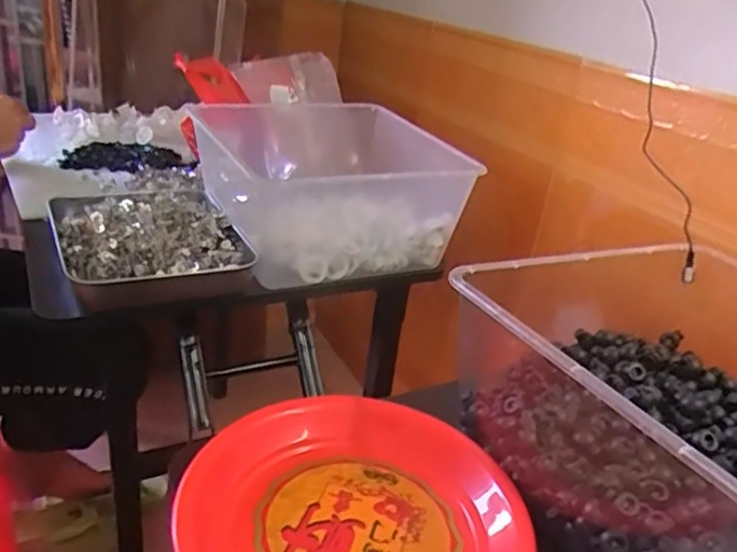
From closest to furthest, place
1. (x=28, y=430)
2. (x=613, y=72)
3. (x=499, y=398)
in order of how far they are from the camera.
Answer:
1. (x=499, y=398)
2. (x=28, y=430)
3. (x=613, y=72)

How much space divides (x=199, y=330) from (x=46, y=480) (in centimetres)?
46.9

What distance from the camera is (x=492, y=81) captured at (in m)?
1.350

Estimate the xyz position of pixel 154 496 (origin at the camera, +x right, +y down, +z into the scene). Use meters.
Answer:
(-0.436, 0.449, 1.323)

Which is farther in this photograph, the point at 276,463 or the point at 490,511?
the point at 276,463

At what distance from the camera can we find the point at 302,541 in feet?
1.381

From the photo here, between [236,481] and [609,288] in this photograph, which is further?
[609,288]

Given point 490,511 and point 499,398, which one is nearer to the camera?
point 490,511

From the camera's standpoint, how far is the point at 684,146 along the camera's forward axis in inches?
34.48

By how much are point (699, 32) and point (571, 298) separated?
21.16 inches

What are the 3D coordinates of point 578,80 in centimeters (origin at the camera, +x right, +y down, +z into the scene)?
(34.3, -32.0, 106.0)

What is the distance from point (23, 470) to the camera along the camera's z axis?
1162mm

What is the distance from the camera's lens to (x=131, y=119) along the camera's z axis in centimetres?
110.9

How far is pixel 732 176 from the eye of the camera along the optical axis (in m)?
0.821

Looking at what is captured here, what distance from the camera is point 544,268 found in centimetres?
54.4

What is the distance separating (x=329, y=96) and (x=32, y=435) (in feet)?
2.305

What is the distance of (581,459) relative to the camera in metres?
0.433

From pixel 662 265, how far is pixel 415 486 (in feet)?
1.040

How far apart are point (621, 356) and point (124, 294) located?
454 millimetres

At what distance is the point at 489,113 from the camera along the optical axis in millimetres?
1345

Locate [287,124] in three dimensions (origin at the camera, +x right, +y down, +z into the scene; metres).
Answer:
(-0.120, -0.222, 0.953)

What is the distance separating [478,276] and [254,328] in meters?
0.648

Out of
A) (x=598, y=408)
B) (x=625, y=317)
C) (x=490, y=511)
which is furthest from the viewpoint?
(x=625, y=317)
